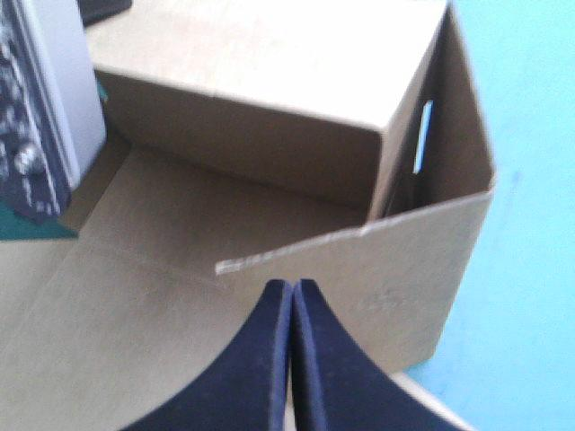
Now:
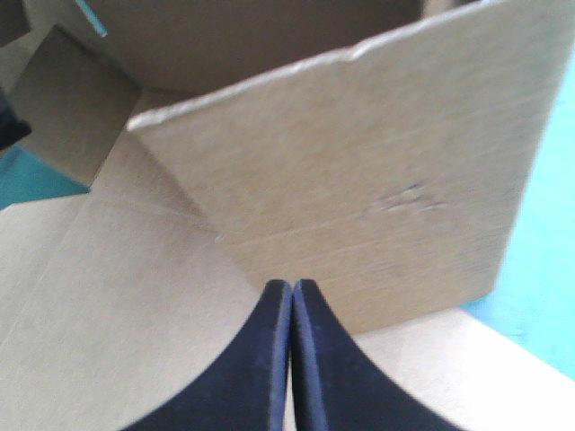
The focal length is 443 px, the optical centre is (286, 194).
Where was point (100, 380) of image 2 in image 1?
[82, 415]
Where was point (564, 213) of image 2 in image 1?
[479, 293]
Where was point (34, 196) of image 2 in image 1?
[22, 236]
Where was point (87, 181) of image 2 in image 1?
[76, 228]
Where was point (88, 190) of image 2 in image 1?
[75, 236]
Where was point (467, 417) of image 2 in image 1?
out of view
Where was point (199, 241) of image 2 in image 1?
[180, 292]
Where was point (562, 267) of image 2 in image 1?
[475, 337]
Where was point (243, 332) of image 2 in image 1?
on the gripper
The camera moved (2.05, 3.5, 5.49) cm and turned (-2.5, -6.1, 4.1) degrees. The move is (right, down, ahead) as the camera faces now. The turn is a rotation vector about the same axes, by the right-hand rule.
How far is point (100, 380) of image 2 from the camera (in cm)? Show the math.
Match in image 1: (82, 415)
Lens distortion: small
With the camera's turn undone = (82, 415) rotated by (2.5, 6.1, -4.1) degrees = (155, 395)
Shift in x = 155 - 100 = 55 px
Pixels from centre = 155 - 286 = -131 px
Depth = (focal length · move right - pixels from centre · move ahead) / shift = (443 · 2.05 - (-131) · 5.49) / 55 = (908.15 - (-719.19)) / 55 = 1627.34 / 55 = 29.6 cm
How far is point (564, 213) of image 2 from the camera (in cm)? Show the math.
Match in image 1: (479, 293)
Lens distortion: small
With the camera's turn undone = (479, 293) rotated by (2.5, 6.1, -4.1) degrees = (542, 261)
Shift in y = 261 - 213 = 48 px
Pixels from centre = 261 - 194 = 67 px
Depth = (focal length · move down - pixels from centre · move ahead) / shift = (443 · 3.5 - 67 · 5.49) / 48 = (1550.5 - 367.83) / 48 = 1182.67 / 48 = 24.6 cm
